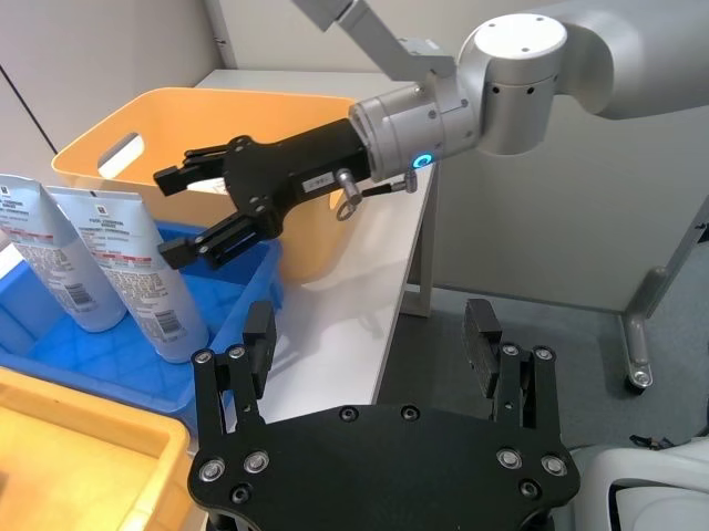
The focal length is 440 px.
Work out how far the spot at pixel (607, 344) is from the camera's viewpoint.
[a] 114.4 cm [b] 230.5 cm [c] 464.5 cm
Answer:
a
Which is further into the scene, the spot at pixel (129, 405) or the spot at pixel (700, 373)?
[a] the spot at pixel (700, 373) [b] the spot at pixel (129, 405)
Answer:
a
Tell me the distance from the viewpoint to the spot at pixel (316, 183).
[a] 81.4 cm [b] 48.5 cm [c] 28.9 cm
Answer:
c
checking depth order, the spot at pixel (634, 134) or the spot at pixel (111, 19) nearer the camera?
[a] the spot at pixel (634, 134) [b] the spot at pixel (111, 19)
Answer:
b
